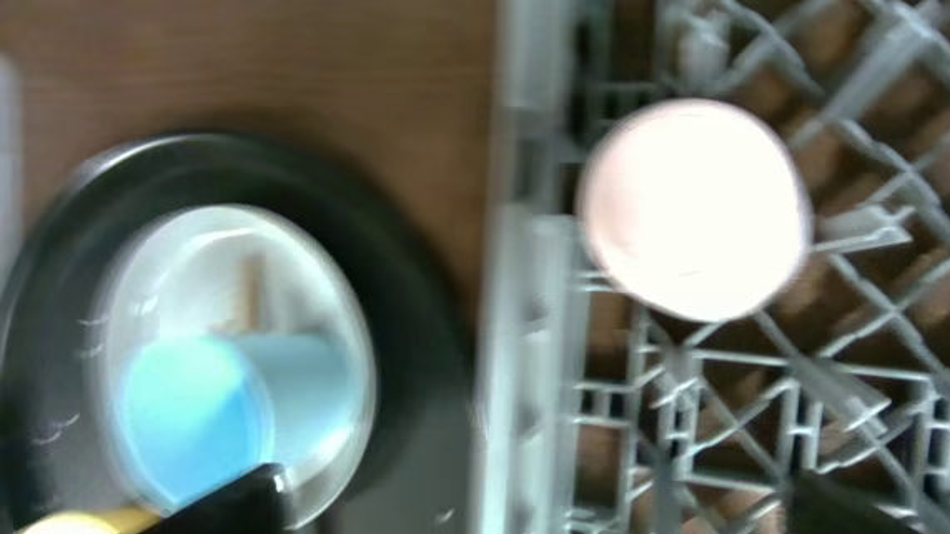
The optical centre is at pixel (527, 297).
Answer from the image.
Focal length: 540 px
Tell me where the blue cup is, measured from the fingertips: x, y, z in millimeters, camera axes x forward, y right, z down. (131, -125, 9)
